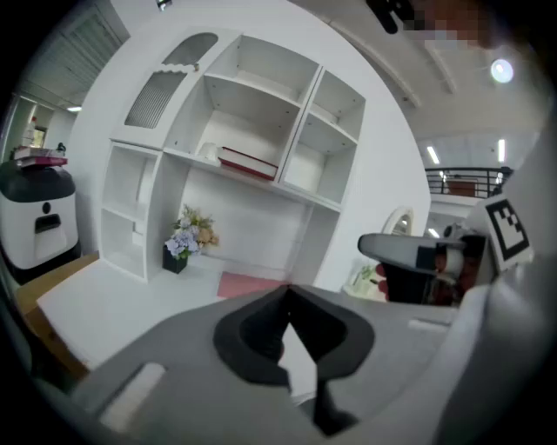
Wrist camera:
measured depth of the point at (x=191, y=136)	0.436 m
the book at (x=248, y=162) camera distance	0.358 m
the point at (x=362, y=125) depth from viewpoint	0.491 m
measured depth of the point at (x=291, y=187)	0.448 m
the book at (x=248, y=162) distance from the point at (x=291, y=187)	0.167 m
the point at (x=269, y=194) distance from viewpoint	0.685 m
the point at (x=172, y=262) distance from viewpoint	0.498 m
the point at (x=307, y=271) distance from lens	0.638 m
